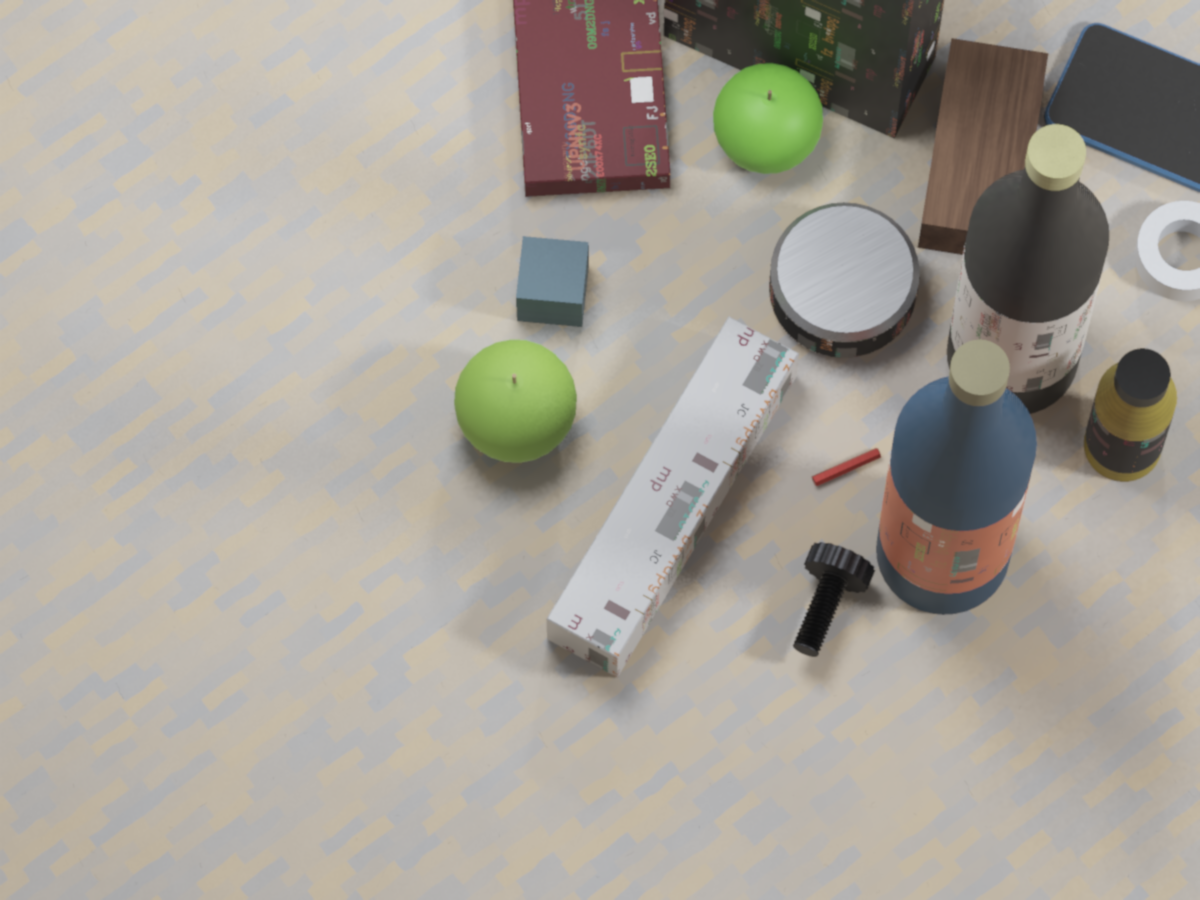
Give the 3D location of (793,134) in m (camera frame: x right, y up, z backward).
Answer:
(0.110, 0.180, -2.880)

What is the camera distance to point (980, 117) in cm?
289.6

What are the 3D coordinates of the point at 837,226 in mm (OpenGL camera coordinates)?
(135, 127, -2878)

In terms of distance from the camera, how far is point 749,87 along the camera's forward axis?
2.883m

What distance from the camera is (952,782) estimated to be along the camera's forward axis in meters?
2.806

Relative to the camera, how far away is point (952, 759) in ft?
9.221

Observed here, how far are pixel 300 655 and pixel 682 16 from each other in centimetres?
43.3

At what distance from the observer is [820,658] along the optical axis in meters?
2.830

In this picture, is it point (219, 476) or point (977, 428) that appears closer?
point (977, 428)

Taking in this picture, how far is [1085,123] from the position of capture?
9.605ft

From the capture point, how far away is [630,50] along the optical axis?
9.605 feet

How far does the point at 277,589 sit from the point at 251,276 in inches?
7.48

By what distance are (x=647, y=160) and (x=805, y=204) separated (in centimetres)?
9.6

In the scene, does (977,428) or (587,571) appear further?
(587,571)

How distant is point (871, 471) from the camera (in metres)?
2.866

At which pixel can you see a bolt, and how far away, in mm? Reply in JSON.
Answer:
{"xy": [829, 591], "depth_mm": 2817}

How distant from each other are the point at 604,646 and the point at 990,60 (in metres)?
0.417
